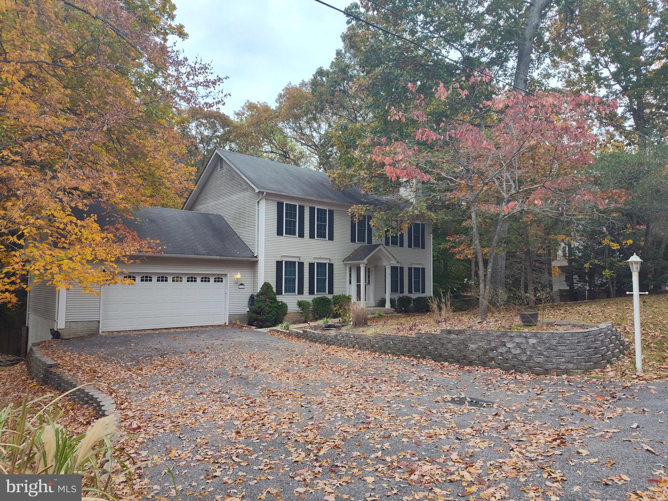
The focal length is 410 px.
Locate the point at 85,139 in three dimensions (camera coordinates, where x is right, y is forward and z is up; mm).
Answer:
(-5325, 8875, 2385)

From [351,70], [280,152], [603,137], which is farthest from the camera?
[280,152]

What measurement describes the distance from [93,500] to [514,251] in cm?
1743

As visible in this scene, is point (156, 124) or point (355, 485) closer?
point (355, 485)

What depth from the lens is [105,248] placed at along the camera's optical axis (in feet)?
30.6

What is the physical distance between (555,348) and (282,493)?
6.23m

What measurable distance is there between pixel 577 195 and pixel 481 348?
6448 millimetres

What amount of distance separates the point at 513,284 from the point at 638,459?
63.9 ft

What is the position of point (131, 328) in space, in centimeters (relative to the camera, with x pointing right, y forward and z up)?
(-703, 1442, -273)

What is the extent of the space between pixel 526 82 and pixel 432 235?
30.4 ft

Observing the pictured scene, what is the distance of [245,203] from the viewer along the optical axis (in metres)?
17.9

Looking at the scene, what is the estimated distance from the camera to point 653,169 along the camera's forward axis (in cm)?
1394

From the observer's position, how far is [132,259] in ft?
46.9

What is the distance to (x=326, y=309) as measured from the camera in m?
17.9

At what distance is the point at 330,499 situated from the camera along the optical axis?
363 cm

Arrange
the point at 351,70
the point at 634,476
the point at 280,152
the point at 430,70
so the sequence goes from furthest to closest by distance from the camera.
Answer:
the point at 280,152 > the point at 351,70 > the point at 430,70 > the point at 634,476

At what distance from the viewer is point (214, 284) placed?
16469 millimetres

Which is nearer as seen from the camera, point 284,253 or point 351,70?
point 284,253

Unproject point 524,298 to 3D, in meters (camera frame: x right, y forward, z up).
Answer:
(8.04, 17.45, -2.04)

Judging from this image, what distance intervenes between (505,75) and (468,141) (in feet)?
32.0

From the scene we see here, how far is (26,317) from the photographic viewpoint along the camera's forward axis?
17.1 m

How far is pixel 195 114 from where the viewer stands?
90.3ft

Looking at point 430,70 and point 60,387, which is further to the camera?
point 430,70
